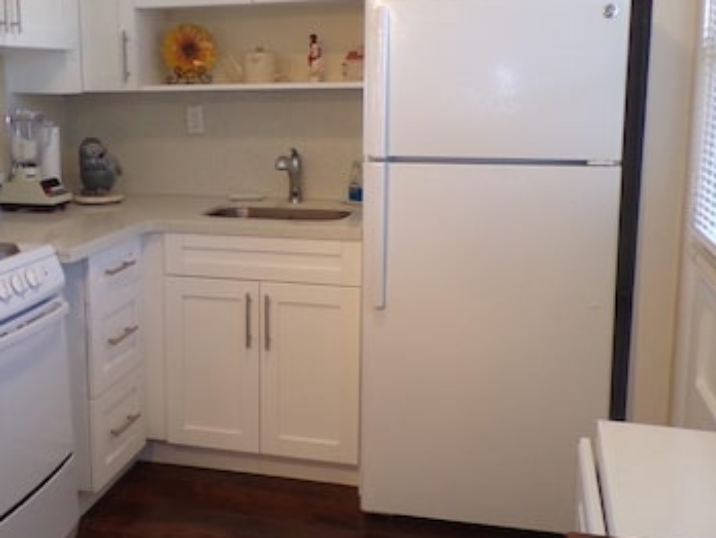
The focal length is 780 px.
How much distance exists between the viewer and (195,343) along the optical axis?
2.75 m

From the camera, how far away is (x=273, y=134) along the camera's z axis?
3.14 metres

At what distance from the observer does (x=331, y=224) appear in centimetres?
260

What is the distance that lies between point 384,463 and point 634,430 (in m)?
1.24

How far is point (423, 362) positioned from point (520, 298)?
349mm

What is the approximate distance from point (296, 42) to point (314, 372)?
130 cm

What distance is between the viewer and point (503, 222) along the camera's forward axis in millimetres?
2358

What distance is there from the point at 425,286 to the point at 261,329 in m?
0.62

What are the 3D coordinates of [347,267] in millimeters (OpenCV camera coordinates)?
(-39, -7, 2597)

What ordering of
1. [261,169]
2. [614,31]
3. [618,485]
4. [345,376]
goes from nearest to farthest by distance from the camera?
1. [618,485]
2. [614,31]
3. [345,376]
4. [261,169]

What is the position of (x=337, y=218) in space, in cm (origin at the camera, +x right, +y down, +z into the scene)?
(-8, -19, 289)

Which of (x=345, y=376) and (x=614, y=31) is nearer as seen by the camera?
(x=614, y=31)

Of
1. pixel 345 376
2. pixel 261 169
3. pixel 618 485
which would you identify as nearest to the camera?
pixel 618 485

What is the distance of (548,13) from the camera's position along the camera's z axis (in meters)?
2.22

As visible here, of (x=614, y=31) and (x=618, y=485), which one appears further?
(x=614, y=31)

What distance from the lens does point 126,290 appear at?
8.55ft

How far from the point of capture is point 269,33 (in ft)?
10.0

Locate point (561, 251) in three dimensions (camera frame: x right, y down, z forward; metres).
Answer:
(0.58, -0.06, 2.37)

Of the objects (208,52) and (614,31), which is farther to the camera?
(208,52)

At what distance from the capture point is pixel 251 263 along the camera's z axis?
2649 millimetres

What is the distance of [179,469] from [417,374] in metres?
1.02

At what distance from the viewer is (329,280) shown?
8.59ft

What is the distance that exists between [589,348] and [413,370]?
52 centimetres
